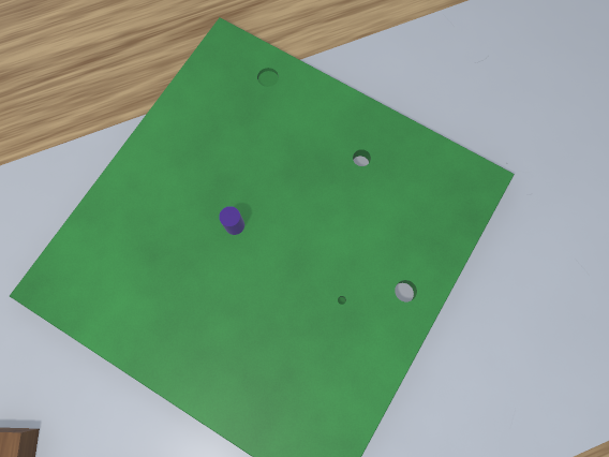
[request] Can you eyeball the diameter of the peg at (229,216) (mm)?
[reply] approximately 12 millimetres
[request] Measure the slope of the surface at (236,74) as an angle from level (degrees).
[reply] approximately 0°
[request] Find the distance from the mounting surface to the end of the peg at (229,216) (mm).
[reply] approximately 17 millimetres
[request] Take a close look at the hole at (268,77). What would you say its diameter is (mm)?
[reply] approximately 14 millimetres
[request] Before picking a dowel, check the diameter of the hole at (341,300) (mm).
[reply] approximately 5 millimetres
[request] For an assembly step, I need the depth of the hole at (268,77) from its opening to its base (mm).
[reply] approximately 3 millimetres
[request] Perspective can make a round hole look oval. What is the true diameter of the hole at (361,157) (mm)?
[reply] approximately 11 millimetres
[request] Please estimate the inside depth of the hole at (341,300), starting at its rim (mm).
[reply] approximately 5 millimetres
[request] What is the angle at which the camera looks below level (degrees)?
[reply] approximately 74°
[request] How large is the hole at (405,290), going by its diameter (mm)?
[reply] approximately 13 millimetres
